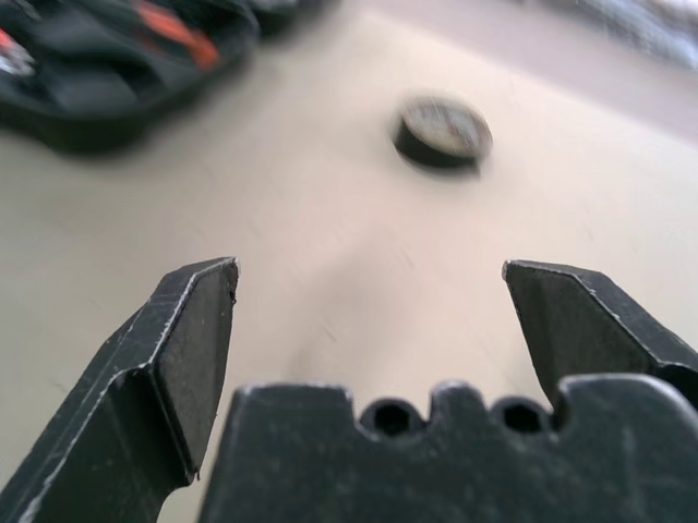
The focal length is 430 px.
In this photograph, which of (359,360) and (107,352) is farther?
(359,360)

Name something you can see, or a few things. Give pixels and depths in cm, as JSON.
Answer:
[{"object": "roll", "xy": [442, 133], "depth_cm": 24.8}]

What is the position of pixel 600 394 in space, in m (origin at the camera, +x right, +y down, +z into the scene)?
(0.029, 0.016, 0.049)

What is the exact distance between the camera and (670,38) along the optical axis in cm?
42.8

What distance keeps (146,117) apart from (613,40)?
45.4 centimetres

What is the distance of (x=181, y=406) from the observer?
65 mm

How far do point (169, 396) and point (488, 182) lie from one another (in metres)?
0.221

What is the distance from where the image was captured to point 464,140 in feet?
0.817

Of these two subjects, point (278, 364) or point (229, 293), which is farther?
point (278, 364)

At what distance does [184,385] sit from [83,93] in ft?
0.634

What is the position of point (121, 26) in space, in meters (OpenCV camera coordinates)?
(-0.119, -0.123, 0.227)

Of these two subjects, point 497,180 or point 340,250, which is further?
point 497,180

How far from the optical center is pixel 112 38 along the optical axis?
21.9cm

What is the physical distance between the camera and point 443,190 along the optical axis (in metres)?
0.233

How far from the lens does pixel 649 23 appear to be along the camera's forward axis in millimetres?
434

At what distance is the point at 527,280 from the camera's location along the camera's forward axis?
95 mm

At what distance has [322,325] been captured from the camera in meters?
0.161

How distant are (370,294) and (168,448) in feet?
0.385
